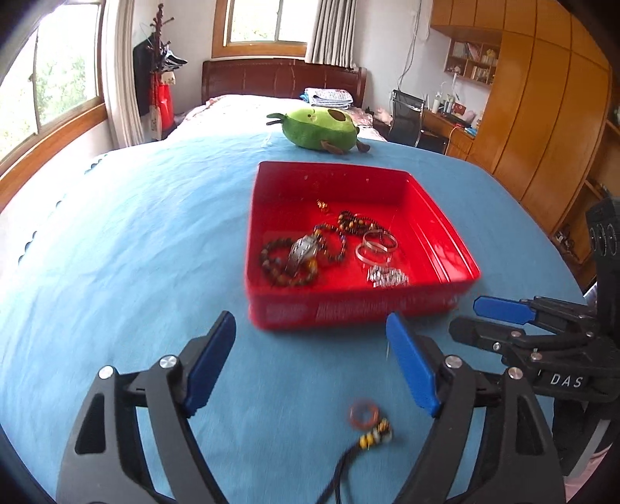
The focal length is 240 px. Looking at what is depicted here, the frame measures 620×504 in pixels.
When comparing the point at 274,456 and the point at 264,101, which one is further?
the point at 264,101

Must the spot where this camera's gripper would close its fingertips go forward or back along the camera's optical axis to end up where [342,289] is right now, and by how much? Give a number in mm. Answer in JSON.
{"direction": "forward", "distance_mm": 54}

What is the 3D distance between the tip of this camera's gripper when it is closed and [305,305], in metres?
0.063

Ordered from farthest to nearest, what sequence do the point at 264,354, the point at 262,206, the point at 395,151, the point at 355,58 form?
the point at 355,58 > the point at 395,151 > the point at 262,206 > the point at 264,354

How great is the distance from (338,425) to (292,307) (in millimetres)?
113

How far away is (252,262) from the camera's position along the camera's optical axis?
21.2 centimetres

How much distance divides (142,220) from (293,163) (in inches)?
9.97

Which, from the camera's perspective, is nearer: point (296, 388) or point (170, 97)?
point (296, 388)

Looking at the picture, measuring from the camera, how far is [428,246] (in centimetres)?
32.4

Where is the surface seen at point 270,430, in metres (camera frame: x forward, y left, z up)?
(0.156, 0.034, -0.145)

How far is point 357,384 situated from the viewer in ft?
0.635

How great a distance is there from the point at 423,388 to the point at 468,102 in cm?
334.5

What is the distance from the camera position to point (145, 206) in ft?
1.073

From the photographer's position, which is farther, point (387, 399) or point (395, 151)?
point (395, 151)

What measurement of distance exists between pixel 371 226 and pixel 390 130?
2359 millimetres

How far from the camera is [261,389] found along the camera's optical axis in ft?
0.594

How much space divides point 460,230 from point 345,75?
2530mm

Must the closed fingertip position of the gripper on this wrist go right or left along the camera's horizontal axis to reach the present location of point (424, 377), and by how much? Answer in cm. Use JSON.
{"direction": "right", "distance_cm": 4.0}

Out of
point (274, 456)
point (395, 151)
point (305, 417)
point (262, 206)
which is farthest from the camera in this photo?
point (395, 151)

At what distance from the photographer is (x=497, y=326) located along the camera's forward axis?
107mm

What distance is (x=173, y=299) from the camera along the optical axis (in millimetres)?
226

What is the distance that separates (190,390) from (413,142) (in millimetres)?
2400

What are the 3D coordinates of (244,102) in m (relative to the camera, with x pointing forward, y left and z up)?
(1.812, 0.616, 1.414)

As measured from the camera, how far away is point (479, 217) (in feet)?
1.421

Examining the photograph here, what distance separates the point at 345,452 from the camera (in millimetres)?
146

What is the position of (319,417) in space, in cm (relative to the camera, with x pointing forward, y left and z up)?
(17.0, -0.7, -13.8)

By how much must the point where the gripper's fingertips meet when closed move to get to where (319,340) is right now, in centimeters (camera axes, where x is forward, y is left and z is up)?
(9.1, -0.8, -4.7)
